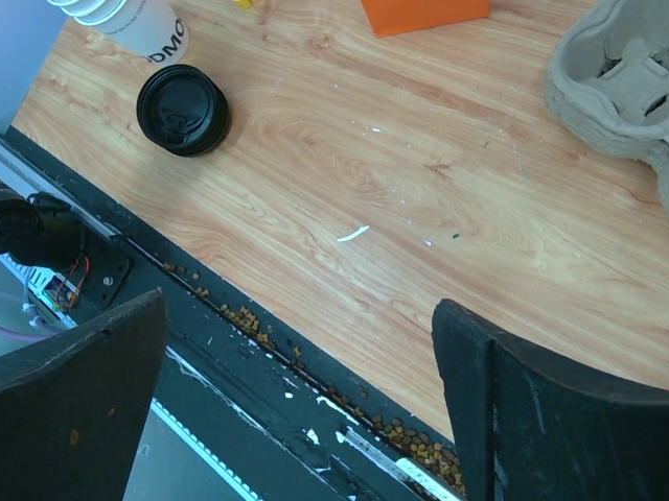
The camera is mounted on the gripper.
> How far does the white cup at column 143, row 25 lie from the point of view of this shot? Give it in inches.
19.3 in
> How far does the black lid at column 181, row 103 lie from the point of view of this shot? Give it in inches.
19.3 in
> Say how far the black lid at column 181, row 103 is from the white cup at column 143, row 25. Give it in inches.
3.8 in
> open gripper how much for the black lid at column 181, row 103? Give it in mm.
103 mm
